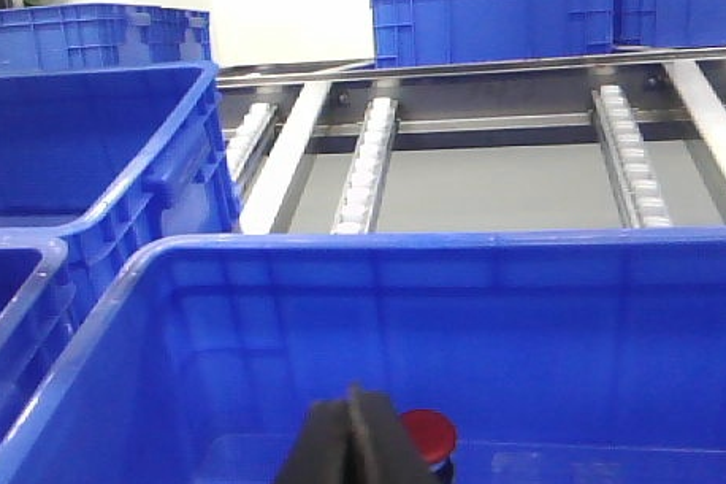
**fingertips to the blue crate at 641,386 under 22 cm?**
nope

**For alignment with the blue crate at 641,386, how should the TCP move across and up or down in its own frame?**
18.0 cm to the right and 17.2 cm down

